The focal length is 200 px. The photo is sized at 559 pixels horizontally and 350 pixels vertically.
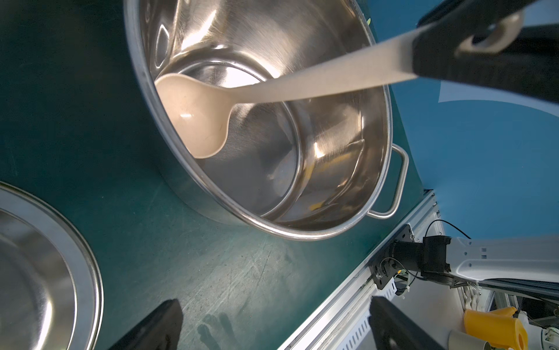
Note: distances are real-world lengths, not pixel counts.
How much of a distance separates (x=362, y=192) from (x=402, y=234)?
0.38 meters

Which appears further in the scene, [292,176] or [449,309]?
[449,309]

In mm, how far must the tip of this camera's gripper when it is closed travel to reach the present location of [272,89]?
118

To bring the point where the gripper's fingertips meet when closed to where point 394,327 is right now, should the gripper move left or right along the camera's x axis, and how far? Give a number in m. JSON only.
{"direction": "right", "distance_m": 0.043}

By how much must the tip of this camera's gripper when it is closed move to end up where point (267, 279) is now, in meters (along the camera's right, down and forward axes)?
(-0.015, 0.090, 0.217)

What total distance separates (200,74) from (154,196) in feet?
0.55

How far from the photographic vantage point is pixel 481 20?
0.06 m

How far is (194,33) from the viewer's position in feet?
0.77

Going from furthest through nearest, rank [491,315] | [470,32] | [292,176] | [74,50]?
1. [491,315]
2. [292,176]
3. [74,50]
4. [470,32]

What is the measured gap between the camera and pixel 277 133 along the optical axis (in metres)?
0.34

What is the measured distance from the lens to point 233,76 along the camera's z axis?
305mm

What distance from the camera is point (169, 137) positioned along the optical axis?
0.10 meters

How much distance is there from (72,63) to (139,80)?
20.4 cm

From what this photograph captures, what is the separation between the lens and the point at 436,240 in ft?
1.30

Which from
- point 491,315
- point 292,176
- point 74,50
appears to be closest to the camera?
point 74,50

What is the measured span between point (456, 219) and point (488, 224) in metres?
0.07

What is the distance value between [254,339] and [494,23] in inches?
14.36

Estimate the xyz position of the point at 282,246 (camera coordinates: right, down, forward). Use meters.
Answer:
(0.010, 0.098, 0.333)

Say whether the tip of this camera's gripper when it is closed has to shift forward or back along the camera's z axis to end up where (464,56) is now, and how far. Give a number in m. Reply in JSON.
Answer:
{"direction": "back", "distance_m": 0.025}

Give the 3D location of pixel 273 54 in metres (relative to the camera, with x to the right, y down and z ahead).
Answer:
(-0.004, -0.184, 0.294)

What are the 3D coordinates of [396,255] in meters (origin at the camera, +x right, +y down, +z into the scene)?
(0.284, 0.156, 0.464)

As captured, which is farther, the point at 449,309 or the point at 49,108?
the point at 449,309

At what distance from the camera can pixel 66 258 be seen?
7.54 inches

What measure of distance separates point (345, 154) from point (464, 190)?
547 mm

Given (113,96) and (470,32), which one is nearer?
(470,32)

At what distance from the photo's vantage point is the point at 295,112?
36.3 centimetres

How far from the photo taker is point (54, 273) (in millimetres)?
186
